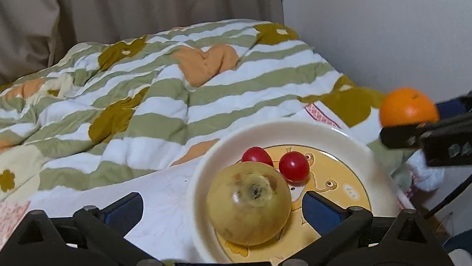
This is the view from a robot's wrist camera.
Can you tell how far the cream plate is from the camera? No need to be exact.
Answer: 249 mm
How much is the width of the yellowish apple? No need to be exact.
Answer: 68 mm
How far does the green-and-white striped quilt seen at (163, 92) sit from the cream plate seen at (348, 139)? No need to be exact.
Answer: 506 mm
